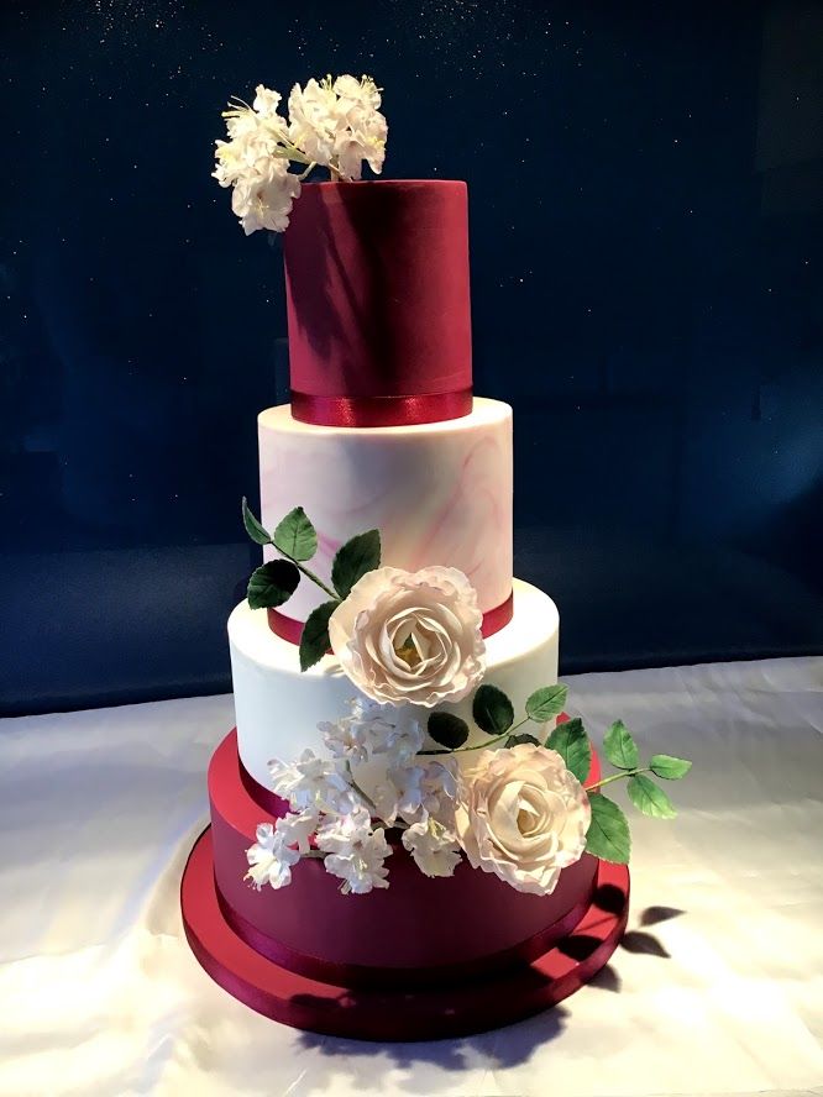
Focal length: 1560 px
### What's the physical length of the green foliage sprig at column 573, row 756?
roughly 0.166 meters

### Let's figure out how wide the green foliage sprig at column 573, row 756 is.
roughly 0.077 meters

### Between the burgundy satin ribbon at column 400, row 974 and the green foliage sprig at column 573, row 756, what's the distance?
roughly 0.180 meters

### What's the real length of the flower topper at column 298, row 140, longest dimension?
roughly 0.112 meters

